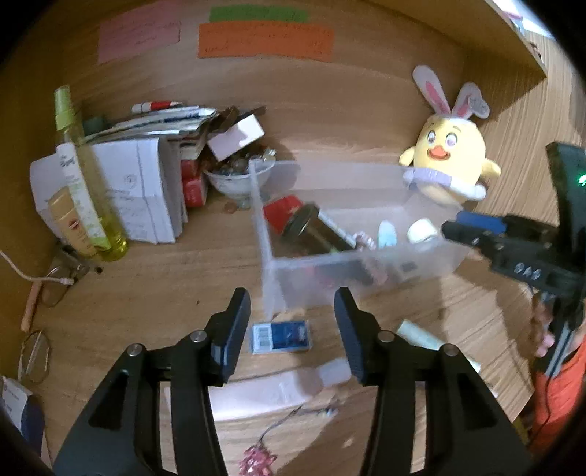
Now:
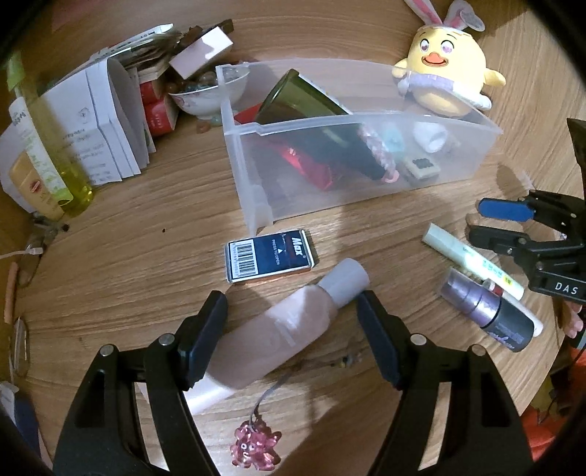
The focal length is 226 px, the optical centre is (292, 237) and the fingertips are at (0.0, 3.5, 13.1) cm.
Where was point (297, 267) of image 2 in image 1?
[300, 347]
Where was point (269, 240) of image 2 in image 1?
[282, 327]
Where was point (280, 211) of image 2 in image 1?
[292, 305]
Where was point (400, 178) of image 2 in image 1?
[388, 280]
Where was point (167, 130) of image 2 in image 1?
[199, 205]
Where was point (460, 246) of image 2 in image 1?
[426, 337]
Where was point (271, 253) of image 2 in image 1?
[282, 336]
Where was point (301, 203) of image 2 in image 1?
[307, 299]
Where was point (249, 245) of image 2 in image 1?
[267, 328]
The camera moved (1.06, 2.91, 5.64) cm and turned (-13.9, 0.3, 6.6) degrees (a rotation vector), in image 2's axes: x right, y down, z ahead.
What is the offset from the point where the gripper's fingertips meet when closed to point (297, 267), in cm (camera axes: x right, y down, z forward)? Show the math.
In image 1: (300, 347)
Lens distortion: too large to triangulate
Depth by eye ~ 13.0 cm
Right of the camera = (x - centre x) * depth / focal length = (297 - 292) * 13.0 / 226 = 0.3 cm
Down from the camera = (y - centre y) * depth / focal length = (267 - 237) * 13.0 / 226 = 1.7 cm
From the fingertips = (right, down, depth) - fingertips = (0.3, 1.7, 13.0) - (0.0, 3.5, 13.1) = (0.3, -1.8, -0.1) cm
Is that point where the fingertips would close? maybe
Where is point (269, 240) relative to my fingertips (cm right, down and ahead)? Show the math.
In image 1: (282, 327)
Lens distortion: too large to triangulate
Depth by eye ~ 13.9 cm
Right of the camera = (x - centre x) * depth / focal length = (269 - 292) * 13.9 / 226 = -1.4 cm
Down from the camera = (y - centre y) * depth / focal length = (240 - 237) * 13.9 / 226 = 0.2 cm
From the fingertips = (right, down, depth) - fingertips = (-1.4, 0.2, 13.9) - (0.0, 3.5, 13.1) = (-1.4, -3.3, 0.8) cm
Is that point where the fingertips would close? no
